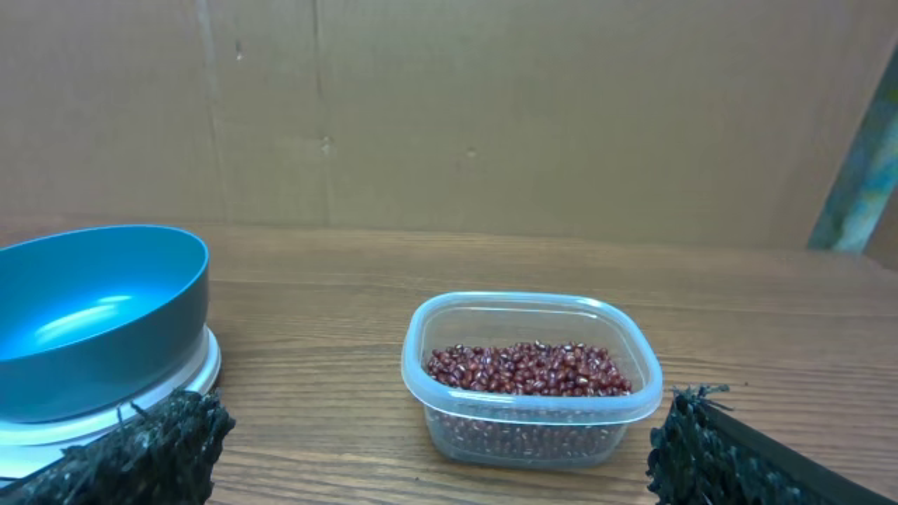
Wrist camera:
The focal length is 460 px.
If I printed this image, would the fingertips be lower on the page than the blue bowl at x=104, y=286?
Yes

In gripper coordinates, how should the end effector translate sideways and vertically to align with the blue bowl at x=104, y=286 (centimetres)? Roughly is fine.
Left: 28 centimetres and down: 11 centimetres

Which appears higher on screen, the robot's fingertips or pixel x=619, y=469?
The robot's fingertips

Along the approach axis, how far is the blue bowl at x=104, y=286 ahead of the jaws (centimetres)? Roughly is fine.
About 25 centimetres

